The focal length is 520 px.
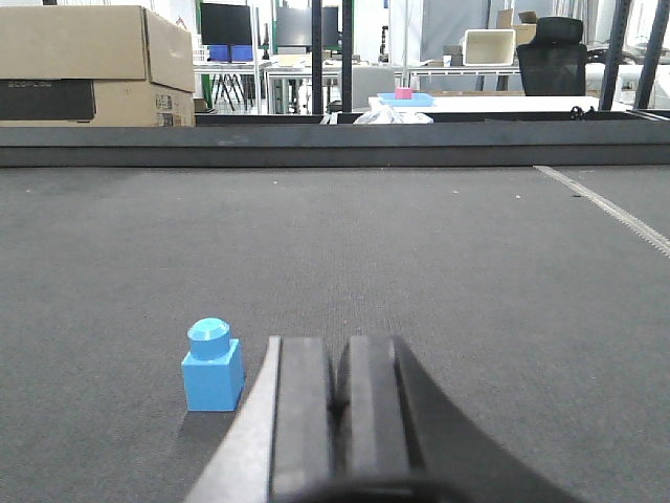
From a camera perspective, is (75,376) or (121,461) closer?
(121,461)

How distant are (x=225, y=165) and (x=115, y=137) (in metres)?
0.217

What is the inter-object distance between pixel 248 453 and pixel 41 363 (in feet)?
1.337

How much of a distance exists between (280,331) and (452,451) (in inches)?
15.18

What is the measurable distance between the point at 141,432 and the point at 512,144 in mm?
881

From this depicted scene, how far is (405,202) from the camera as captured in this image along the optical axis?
796 mm

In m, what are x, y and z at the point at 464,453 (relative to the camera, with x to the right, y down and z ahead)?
(0.018, 0.031, 0.074)

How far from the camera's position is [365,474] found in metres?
0.072

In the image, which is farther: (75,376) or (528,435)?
(75,376)

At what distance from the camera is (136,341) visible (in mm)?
445

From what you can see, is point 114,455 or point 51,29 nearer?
point 114,455

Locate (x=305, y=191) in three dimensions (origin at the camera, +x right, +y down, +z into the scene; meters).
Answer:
(-0.049, -0.073, 0.870)

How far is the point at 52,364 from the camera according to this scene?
415mm

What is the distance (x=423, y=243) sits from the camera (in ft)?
2.087

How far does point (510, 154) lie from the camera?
102.4cm

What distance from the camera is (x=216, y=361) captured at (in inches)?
14.03

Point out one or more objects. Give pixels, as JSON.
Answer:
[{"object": "white table", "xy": [492, 103]}]

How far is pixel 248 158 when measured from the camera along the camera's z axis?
102.8 centimetres
